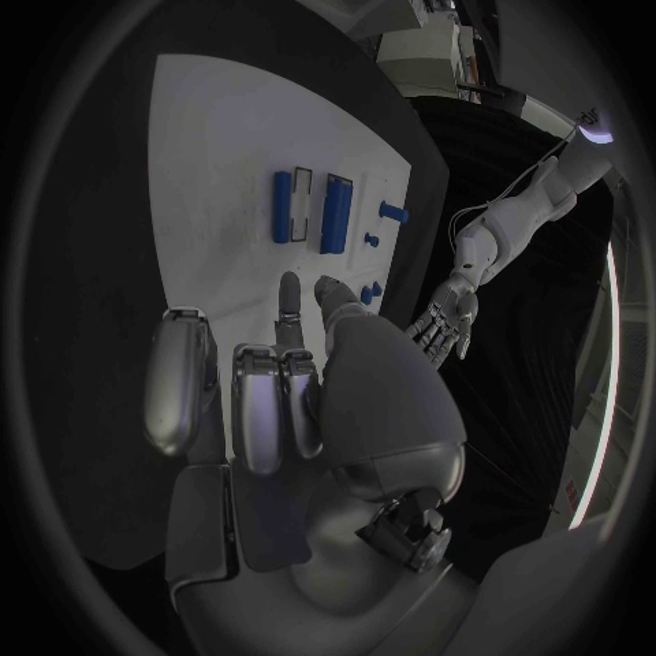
Input: Which of the surface at (x=194, y=252) and the surface at (x=319, y=137) is the camera farther from?
Output: The surface at (x=319, y=137) is more distant.
Input: Give me the depth of the surface at (x=249, y=146). [cm]
Output: That's 11.4 cm.
Input: camera-to-surface at (x=216, y=264) minus camera-to-surface at (x=168, y=269) in cm?
Output: The surface at (x=216, y=264) is 2.7 cm farther back.
Input: How far does the camera sit from the surface at (x=315, y=142) in cm?
Output: Its depth is about 15.1 cm.
Input: Where along the depth axis is the surface at (x=461, y=334), counting from the camera in cm?
Output: The camera is 27.3 cm from the surface at (x=461, y=334).
Input: Can you estimate how far the surface at (x=194, y=252) is from the surface at (x=461, y=334) in cm?
Output: Approximately 38.3 cm.
Input: Distance from the surface at (x=319, y=137) to the surface at (x=249, y=146) in cm?
Output: They're about 7.8 cm apart.
